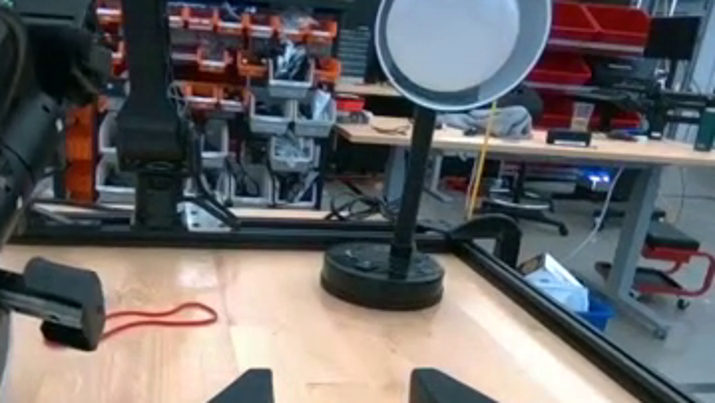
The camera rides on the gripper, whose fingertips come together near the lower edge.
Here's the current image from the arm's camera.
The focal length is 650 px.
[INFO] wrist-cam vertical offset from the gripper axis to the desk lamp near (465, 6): up: 7.7 cm
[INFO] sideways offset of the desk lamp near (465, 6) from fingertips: right: 12.3 cm
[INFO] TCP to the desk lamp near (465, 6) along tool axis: 40.4 cm
